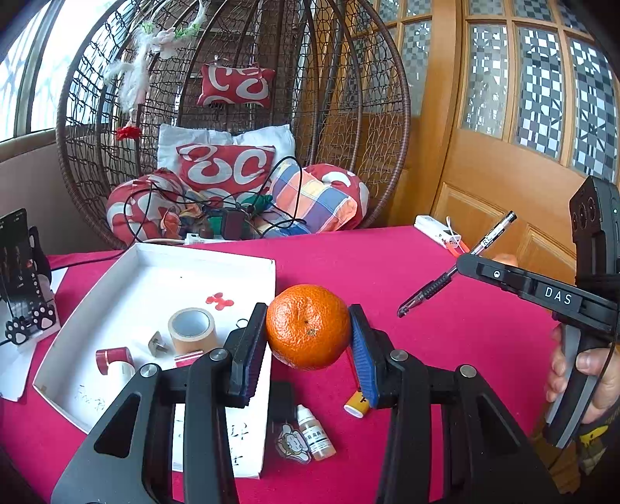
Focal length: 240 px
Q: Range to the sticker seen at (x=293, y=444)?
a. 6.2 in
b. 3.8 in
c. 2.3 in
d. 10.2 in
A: a
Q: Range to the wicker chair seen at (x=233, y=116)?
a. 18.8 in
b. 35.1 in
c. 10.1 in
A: b
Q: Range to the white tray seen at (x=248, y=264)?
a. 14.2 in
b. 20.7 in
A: a
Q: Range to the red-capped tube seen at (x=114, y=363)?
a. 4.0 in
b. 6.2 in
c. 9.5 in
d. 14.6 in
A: b
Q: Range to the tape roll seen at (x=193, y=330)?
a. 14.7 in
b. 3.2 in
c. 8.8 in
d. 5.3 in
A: c
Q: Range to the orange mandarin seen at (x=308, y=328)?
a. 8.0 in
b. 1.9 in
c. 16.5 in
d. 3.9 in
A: d
